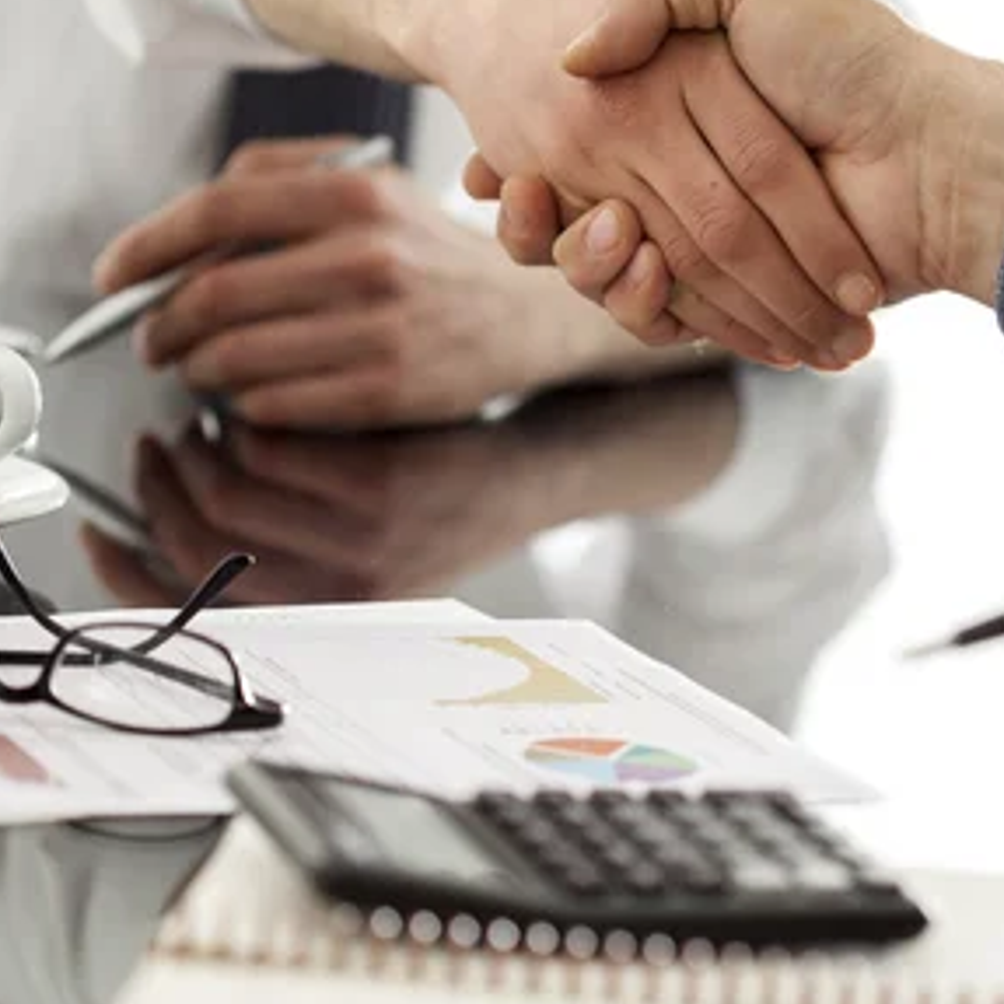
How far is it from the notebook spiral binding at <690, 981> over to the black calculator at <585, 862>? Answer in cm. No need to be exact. 5
